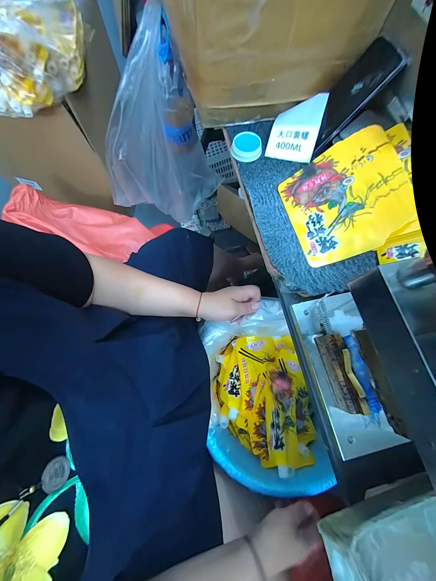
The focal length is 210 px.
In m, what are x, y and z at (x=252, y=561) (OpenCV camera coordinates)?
(0.050, 0.396, 0.305)

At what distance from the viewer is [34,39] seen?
542mm

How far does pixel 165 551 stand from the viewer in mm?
308

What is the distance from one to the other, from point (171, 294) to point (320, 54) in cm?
48.5

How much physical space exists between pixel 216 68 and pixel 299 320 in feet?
1.498

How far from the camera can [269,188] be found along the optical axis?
409 millimetres

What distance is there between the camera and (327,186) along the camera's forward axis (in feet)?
1.210

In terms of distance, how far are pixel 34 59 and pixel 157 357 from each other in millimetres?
878

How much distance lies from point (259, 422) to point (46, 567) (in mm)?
412

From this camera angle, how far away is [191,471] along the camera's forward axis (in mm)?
360

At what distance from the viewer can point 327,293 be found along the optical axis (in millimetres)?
343

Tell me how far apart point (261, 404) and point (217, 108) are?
646 millimetres

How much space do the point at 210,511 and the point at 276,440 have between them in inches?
6.47

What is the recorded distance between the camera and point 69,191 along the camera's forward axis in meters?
1.057

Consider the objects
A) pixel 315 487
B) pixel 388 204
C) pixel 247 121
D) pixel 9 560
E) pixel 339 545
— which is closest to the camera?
pixel 9 560

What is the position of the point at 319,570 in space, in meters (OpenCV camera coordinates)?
(0.267, 0.734, 0.549)

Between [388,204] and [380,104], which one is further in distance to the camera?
[380,104]

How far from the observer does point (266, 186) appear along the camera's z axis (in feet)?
1.346

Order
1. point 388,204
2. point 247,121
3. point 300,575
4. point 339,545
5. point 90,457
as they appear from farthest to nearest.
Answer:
point 300,575, point 247,121, point 388,204, point 339,545, point 90,457

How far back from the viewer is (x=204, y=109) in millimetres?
421

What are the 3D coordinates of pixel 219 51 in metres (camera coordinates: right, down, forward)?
(0.003, -0.394, 0.345)

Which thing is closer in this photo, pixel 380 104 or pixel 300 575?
pixel 380 104
